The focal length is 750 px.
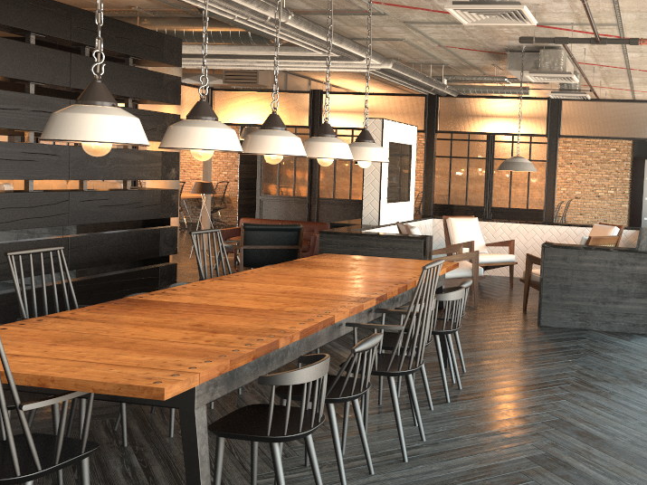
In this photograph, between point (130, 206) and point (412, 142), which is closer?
point (130, 206)

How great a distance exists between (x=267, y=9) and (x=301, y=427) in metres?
4.06

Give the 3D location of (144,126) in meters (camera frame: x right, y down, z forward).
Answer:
(-1.65, -1.12, 7.86)

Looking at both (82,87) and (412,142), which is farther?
(412,142)

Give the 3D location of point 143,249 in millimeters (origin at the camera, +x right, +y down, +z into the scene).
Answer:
(-1674, 58, 7999)

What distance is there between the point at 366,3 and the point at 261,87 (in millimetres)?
5758

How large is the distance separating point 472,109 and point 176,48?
507cm

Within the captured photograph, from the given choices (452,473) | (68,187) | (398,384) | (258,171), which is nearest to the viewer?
(452,473)

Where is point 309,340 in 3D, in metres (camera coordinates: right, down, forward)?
(-0.05, 0.46, 3.64)

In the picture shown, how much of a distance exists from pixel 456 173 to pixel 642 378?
25.8 ft

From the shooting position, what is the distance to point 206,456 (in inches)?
114

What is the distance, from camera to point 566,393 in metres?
5.05

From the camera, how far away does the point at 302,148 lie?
4230 mm

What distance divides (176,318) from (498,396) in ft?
7.68

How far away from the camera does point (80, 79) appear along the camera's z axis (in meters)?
7.07

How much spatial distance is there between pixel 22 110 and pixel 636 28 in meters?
5.62

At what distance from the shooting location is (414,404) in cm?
422

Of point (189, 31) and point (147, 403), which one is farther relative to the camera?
point (189, 31)

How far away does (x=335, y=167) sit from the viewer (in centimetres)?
1379

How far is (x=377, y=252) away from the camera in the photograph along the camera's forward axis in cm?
797

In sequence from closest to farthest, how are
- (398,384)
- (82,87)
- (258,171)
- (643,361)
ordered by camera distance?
(398,384) → (643,361) → (82,87) → (258,171)

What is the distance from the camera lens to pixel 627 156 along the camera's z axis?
49.4 ft

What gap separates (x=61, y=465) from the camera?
2869 mm
